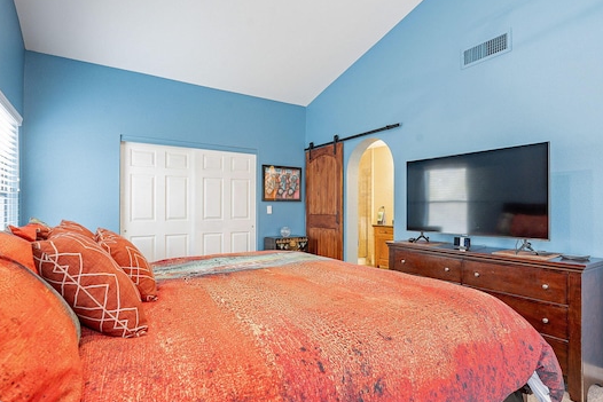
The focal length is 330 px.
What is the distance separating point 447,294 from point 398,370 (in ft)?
2.02

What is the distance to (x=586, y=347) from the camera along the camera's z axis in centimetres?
208

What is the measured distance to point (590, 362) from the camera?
2122 mm

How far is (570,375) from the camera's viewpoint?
207 cm

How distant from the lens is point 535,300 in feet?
7.39

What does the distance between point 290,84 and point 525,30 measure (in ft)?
9.73

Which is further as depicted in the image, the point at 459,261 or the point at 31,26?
the point at 31,26

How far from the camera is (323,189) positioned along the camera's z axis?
5094 millimetres

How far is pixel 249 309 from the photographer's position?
1.27 m

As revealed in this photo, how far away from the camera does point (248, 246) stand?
505 centimetres

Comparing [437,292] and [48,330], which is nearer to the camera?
[48,330]

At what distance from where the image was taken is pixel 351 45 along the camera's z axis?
4252 millimetres

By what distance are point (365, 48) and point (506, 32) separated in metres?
1.79

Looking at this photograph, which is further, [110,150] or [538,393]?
[110,150]

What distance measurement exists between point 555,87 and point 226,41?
130 inches

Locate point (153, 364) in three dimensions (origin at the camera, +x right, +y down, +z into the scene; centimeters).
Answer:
(-38, 42, 87)

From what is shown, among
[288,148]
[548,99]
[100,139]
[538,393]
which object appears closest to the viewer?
[538,393]

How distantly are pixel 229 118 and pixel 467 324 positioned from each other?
4.35 meters

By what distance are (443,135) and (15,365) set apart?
361cm

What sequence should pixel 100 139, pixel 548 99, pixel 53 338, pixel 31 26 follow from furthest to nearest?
1. pixel 100 139
2. pixel 31 26
3. pixel 548 99
4. pixel 53 338

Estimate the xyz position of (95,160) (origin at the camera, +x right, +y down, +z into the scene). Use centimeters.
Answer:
(-245, -48, 406)

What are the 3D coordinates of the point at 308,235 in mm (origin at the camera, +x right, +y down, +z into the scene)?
(126, 557, 5415)

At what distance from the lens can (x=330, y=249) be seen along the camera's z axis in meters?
4.95
